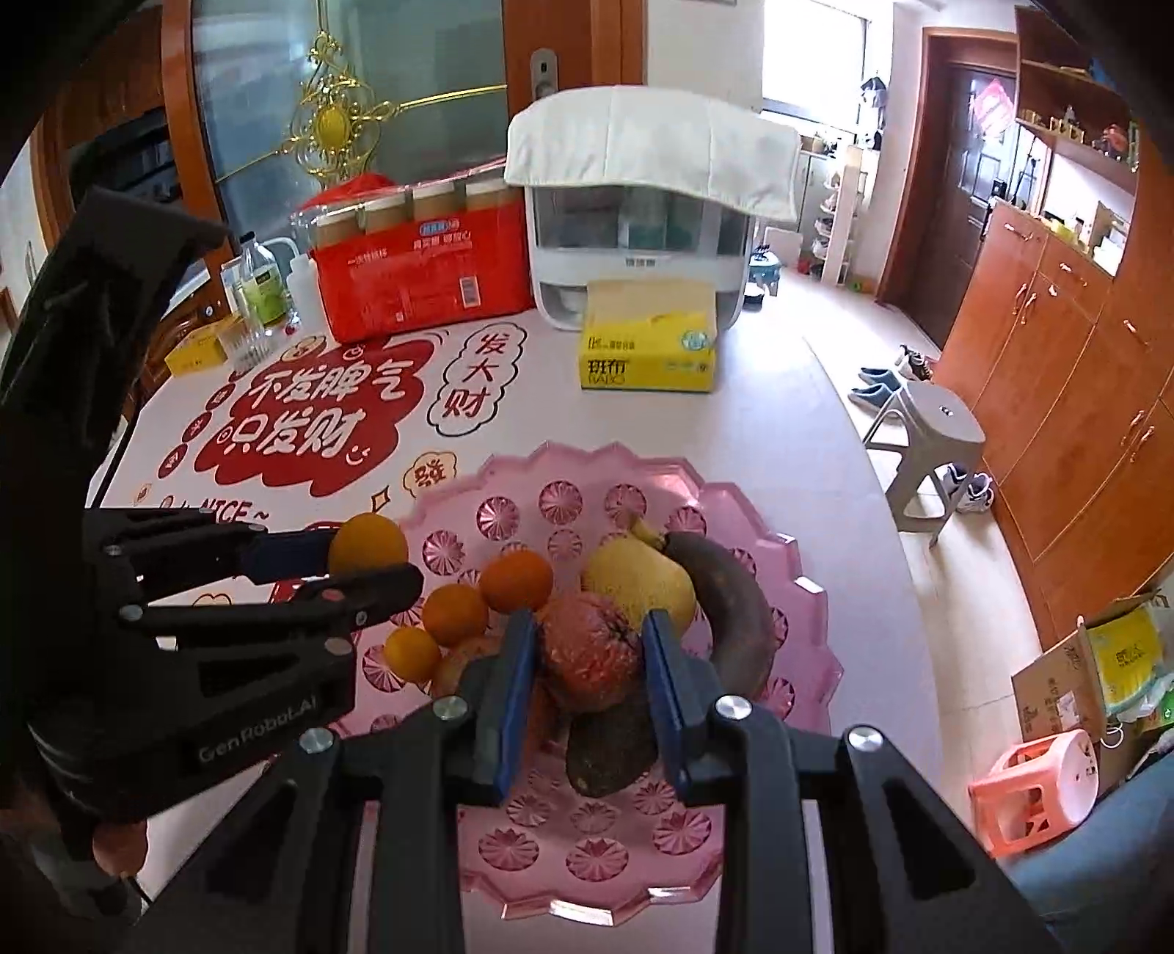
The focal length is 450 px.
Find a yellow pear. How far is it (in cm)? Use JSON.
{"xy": [625, 571], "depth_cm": 22.7}
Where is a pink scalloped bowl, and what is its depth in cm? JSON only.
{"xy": [560, 853], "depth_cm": 16.8}
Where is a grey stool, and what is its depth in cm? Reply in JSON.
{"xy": [943, 432], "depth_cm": 89.3}
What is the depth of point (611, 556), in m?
0.237
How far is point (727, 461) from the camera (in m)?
0.384
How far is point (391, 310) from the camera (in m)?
0.516
